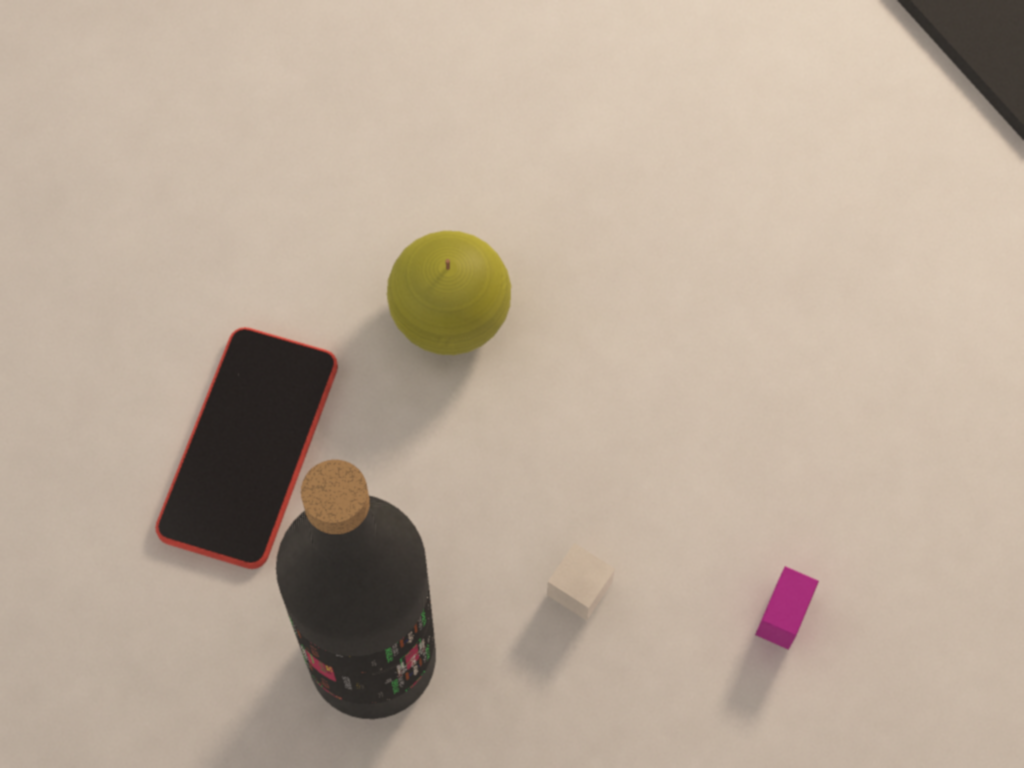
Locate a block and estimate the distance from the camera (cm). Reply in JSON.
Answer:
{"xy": [787, 608], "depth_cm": 113.2}

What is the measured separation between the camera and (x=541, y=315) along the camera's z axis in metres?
1.24

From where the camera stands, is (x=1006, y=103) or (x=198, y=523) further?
(x=1006, y=103)

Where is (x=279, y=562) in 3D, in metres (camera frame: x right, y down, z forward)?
(-0.117, 0.089, 0.974)

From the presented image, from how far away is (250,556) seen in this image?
3.825 ft

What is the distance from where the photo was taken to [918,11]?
1311 millimetres

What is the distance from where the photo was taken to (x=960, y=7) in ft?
4.30

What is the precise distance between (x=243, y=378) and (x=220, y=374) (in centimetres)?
1.5

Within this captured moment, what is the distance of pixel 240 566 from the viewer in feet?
3.84

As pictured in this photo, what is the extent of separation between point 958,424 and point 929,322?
71mm

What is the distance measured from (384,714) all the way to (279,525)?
0.13 metres

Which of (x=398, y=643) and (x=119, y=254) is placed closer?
(x=398, y=643)

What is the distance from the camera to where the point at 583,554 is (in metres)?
1.15

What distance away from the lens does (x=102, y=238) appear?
4.113 ft

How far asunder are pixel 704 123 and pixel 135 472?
43.6 cm

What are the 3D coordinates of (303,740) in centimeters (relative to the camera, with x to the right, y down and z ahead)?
(-12.2, 20.8, 113.3)

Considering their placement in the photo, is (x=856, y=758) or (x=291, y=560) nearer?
(x=291, y=560)

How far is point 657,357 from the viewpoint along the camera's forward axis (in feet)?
4.02
